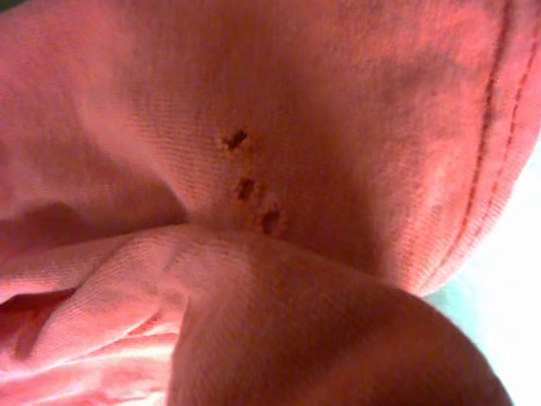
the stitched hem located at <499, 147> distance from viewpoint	10 cm
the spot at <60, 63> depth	12 cm
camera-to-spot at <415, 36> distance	9 cm
